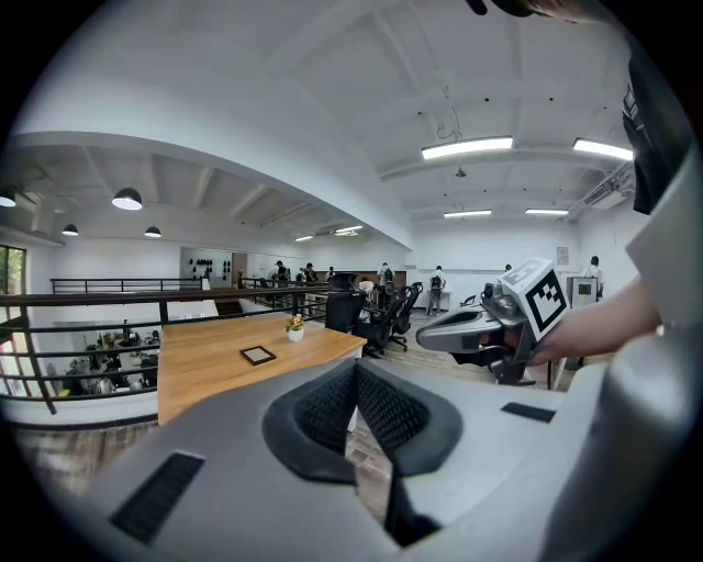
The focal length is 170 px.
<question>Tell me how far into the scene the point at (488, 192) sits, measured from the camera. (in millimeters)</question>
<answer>approx. 3289 millimeters</answer>
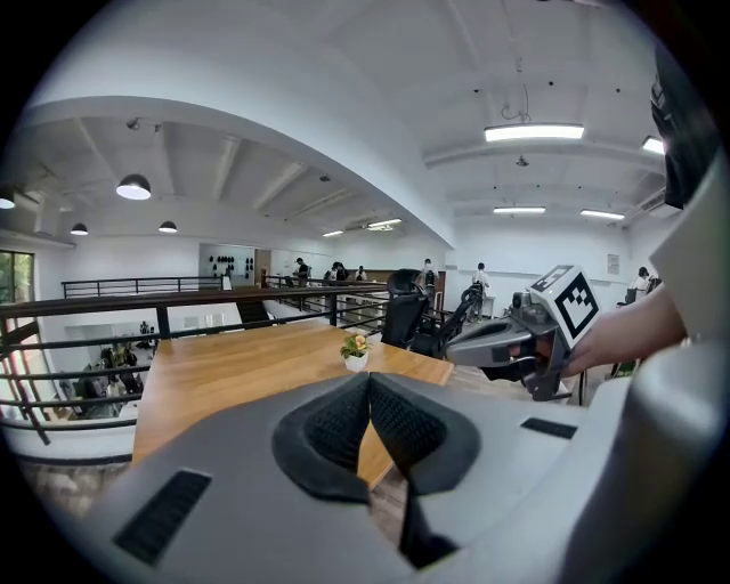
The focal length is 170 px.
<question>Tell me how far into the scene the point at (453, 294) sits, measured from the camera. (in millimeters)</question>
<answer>approx. 5015 millimeters</answer>
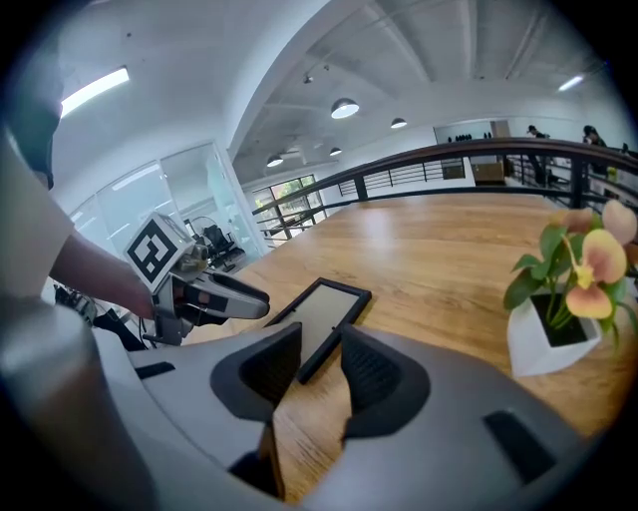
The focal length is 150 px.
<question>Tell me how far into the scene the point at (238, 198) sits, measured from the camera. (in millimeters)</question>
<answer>approx. 2214 millimeters</answer>
